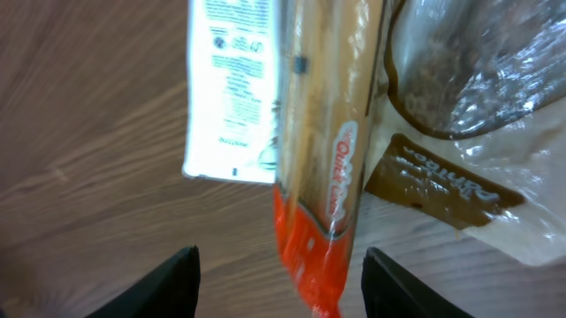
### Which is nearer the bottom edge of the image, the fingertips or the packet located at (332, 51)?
the fingertips

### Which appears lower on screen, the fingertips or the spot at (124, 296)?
the spot at (124, 296)

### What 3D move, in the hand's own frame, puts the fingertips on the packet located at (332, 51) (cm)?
right by 2.2, up by 6.2 and forward by 5.9

